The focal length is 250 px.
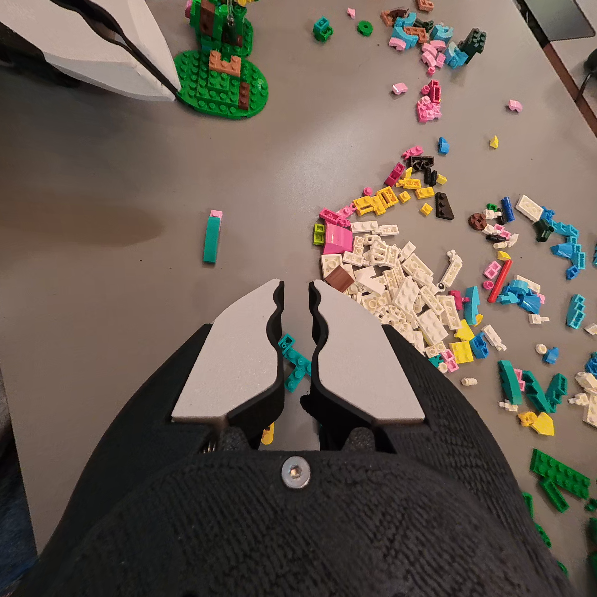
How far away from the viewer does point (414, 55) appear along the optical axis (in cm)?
26.3

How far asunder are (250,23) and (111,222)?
0.221 m

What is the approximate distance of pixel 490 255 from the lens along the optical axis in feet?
0.744

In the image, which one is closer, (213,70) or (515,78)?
(213,70)

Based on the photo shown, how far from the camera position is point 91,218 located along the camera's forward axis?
172 mm

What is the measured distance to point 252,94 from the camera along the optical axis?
21.3cm

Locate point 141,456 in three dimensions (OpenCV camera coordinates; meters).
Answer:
(-0.035, 0.035, 0.056)

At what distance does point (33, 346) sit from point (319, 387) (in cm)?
18.3

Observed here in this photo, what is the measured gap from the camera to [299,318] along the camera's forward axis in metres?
0.184

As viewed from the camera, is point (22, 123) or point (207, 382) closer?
point (207, 382)

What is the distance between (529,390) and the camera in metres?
0.202

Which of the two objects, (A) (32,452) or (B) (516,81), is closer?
(A) (32,452)

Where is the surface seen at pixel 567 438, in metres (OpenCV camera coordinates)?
(0.217, 0.112, 0.201)

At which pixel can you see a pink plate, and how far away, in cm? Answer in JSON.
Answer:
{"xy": [216, 214], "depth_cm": 18.4}

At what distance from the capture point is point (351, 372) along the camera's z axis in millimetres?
76

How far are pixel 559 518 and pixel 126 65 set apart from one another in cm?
40.0

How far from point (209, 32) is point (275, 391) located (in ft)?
0.898

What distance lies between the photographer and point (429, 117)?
244mm
